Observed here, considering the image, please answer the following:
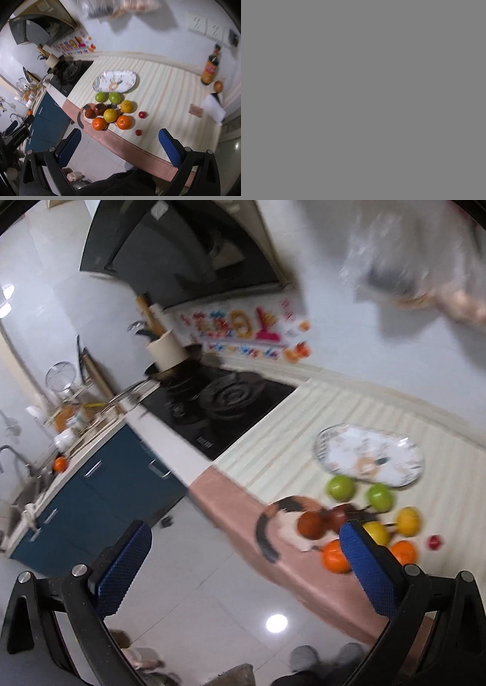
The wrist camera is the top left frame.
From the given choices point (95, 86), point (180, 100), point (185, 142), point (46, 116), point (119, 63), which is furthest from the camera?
point (46, 116)

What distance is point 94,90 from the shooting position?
61.2cm

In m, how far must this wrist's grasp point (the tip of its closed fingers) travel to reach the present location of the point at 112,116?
0.31

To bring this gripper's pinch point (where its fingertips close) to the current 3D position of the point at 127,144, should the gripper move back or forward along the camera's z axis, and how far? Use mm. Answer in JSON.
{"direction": "forward", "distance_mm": 265}

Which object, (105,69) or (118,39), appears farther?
(105,69)

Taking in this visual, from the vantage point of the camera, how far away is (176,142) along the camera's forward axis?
0.245ft

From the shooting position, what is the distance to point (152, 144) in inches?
14.12

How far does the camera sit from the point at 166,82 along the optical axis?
0.46 metres

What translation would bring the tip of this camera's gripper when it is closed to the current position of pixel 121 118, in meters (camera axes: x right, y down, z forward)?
(0.009, 0.036, 0.285)

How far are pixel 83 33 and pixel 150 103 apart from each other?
72.4 centimetres

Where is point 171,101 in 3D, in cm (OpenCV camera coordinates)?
(25.3, -0.6, 41.1)

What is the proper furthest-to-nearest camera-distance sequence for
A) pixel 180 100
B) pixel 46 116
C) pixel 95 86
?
pixel 46 116 → pixel 95 86 → pixel 180 100

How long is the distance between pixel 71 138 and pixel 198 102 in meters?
0.53

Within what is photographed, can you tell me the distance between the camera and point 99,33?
0.51 m

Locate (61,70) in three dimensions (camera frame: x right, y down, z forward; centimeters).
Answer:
(-70.4, -39.1, 92.0)

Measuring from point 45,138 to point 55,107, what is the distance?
24.68 inches

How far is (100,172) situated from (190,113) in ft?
4.31

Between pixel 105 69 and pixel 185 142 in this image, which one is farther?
pixel 105 69

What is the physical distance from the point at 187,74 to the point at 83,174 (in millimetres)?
1757

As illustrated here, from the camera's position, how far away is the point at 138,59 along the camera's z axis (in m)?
0.59

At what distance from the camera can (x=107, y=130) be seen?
45.6 centimetres

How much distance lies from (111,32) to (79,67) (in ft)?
1.47

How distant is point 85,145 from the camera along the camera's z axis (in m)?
1.28

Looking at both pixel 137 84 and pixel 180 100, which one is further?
pixel 137 84

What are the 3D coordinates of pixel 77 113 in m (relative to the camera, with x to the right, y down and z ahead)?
(-0.280, 0.074, 0.574)

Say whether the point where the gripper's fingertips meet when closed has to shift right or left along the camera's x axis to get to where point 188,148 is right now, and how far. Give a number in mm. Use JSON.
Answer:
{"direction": "right", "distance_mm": 64}

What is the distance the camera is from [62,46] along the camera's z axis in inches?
33.99
